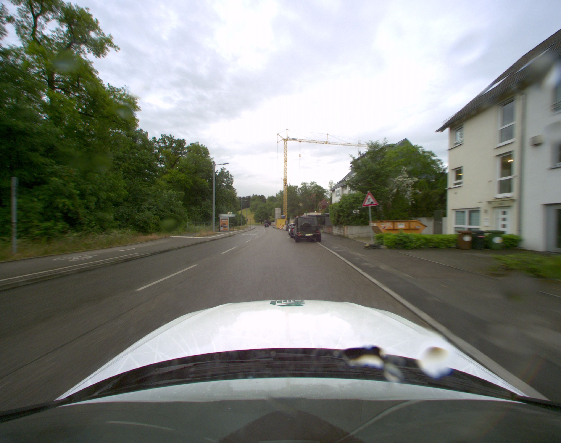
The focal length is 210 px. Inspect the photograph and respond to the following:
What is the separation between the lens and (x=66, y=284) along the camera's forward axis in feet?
18.7

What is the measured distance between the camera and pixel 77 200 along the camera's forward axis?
37.8ft

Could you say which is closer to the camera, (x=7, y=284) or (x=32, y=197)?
(x=7, y=284)

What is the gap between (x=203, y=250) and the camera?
39.7 ft

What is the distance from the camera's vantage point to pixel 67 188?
10.8m

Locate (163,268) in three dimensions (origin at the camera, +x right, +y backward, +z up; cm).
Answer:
(-425, -735, -168)

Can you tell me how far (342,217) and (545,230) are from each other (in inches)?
451

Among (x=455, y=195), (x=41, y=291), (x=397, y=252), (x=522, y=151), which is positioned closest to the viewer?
(x=41, y=291)

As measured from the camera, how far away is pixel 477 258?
25.1ft

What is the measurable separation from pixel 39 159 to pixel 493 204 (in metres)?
24.2

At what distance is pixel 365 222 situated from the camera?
60.8 ft

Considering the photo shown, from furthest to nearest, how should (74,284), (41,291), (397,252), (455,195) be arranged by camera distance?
(455,195)
(397,252)
(74,284)
(41,291)

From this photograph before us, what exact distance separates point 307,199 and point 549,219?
68.7 metres

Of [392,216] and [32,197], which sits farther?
[392,216]

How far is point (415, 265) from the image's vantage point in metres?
6.62

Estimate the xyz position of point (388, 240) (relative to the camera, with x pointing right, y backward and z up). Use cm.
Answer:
(529, -1070, -104)

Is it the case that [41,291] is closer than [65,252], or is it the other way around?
[41,291]

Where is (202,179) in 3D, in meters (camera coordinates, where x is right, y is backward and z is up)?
(-15.98, -40.83, 7.89)

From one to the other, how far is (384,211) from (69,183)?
2164 cm

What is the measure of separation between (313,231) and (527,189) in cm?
1124

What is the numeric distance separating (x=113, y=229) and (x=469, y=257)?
2028 centimetres

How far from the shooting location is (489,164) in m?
12.1

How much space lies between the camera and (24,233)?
364 inches
